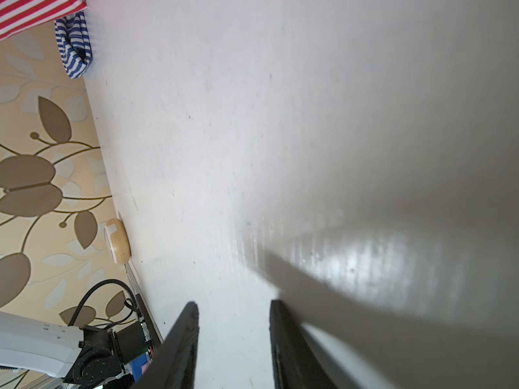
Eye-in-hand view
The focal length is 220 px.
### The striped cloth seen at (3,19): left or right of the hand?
left

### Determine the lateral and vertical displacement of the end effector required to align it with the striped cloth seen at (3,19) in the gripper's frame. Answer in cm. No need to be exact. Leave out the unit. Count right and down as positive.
(-29, -14)

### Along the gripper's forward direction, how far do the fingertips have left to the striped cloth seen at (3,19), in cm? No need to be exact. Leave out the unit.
28

